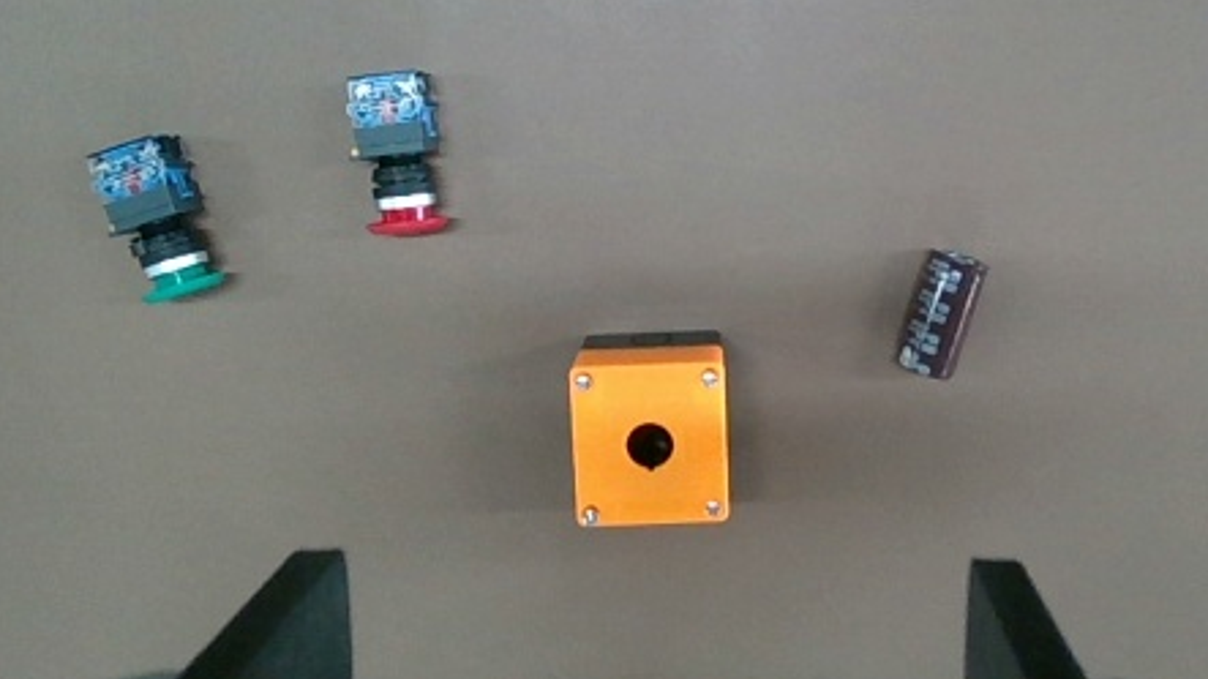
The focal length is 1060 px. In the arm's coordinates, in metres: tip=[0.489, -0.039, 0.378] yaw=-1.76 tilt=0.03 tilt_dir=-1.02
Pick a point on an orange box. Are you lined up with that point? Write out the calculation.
Orange box: pixel (650, 388)
Going straight down, the gripper lands at: (691, 247)
Offset right in the picture ≈ -0.020 m
Offset up in the picture ≈ -0.057 m
Picture right, in the arm's axes = (cos(yaw), sin(yaw)) = (cos(-1.76), sin(-1.76)) = (-0.188, -0.982)
Picture up, in the arm's axes = (-sin(yaw), cos(yaw)) = (0.982, -0.188)
Move = offset right × picture right + offset up × picture up = -0.020 × (-0.188, -0.982) + (-0.057) × (0.982, -0.188) = (-0.052, 0.030) m
Target = tip + move = (0.489, -0.039) + (-0.052, 0.030) = (0.437, -0.009) m
Distance to move = √((-0.052)² + 0.030²) = 0.060 m
Lined up (within 0.02 m)? 0.060 ≥ 0.02, so no
